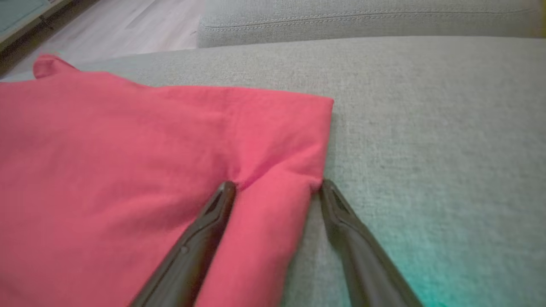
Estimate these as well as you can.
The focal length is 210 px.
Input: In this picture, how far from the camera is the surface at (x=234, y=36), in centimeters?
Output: Approximately 33.2 centimeters
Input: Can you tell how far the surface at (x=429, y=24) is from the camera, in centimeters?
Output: Approximately 27.5 centimeters
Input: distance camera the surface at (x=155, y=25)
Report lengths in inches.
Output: Approximately 47.4 inches
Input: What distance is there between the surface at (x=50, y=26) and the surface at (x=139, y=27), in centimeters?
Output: Approximately 119.8 centimeters
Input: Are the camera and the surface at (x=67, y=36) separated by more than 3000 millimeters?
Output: No
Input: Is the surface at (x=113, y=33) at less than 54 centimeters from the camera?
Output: No
